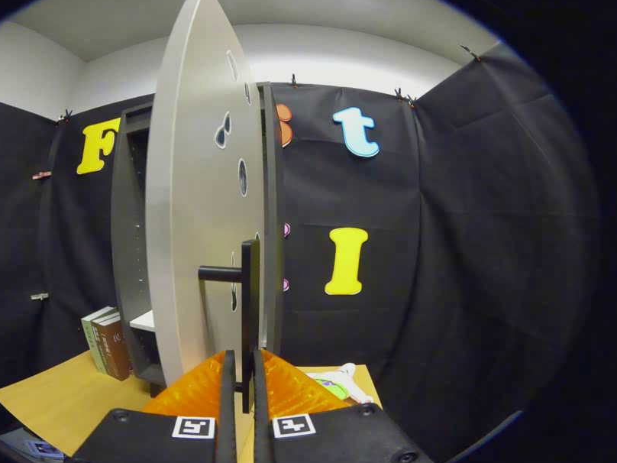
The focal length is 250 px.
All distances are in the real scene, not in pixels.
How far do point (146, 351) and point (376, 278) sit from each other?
87.1 centimetres

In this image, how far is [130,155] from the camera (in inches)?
19.08

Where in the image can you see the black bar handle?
(249,303)

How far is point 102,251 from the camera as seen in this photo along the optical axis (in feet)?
2.578

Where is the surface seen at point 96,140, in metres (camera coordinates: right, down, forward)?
(-0.926, -0.521, 0.772)

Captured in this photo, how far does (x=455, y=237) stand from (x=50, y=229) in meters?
1.813

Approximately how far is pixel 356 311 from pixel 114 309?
3.002ft

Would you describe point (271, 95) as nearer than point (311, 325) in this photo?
Yes

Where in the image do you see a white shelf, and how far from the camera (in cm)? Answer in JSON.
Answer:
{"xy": [144, 319], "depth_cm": 48.6}

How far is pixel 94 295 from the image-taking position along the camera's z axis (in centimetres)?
76.9

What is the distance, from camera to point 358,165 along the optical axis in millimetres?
969

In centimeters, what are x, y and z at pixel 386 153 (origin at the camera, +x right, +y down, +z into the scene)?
(34.7, -37.2, 99.4)

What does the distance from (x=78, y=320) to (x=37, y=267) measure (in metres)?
0.373

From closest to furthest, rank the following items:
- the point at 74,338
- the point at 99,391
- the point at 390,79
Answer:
the point at 99,391 → the point at 74,338 → the point at 390,79

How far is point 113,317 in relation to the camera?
54.8 cm

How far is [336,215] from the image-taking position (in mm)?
952

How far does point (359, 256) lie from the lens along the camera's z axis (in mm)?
969

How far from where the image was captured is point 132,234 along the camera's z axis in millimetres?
502

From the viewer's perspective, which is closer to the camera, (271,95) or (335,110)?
(271,95)
